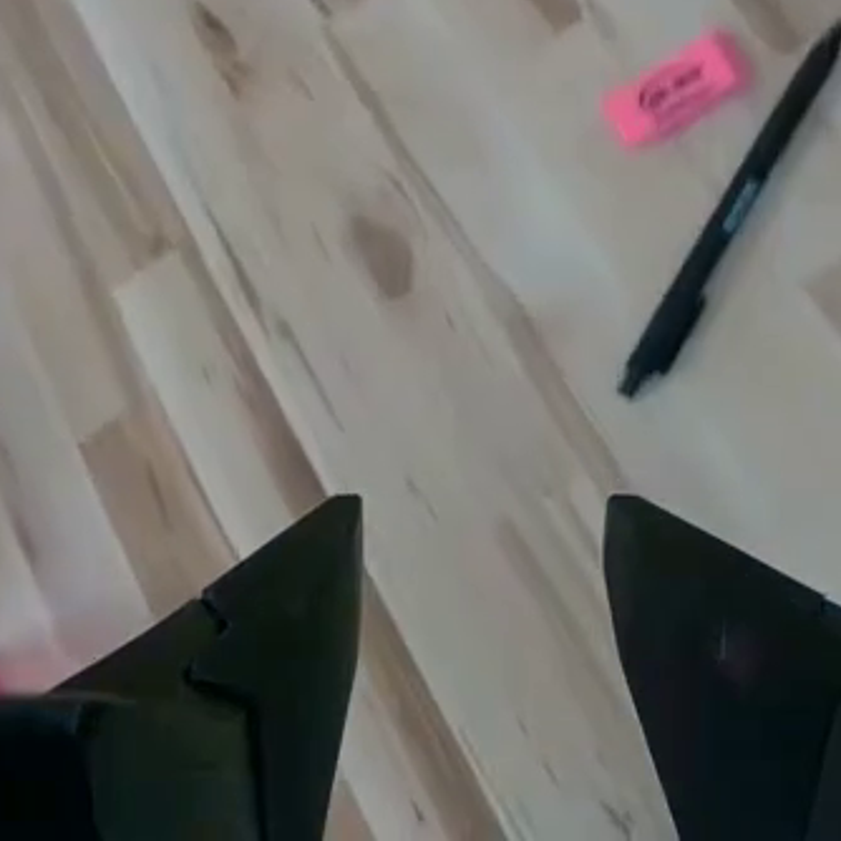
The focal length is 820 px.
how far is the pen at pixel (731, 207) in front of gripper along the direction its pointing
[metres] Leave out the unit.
0.184
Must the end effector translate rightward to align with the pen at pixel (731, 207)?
Yes.
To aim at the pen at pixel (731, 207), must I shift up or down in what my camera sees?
up
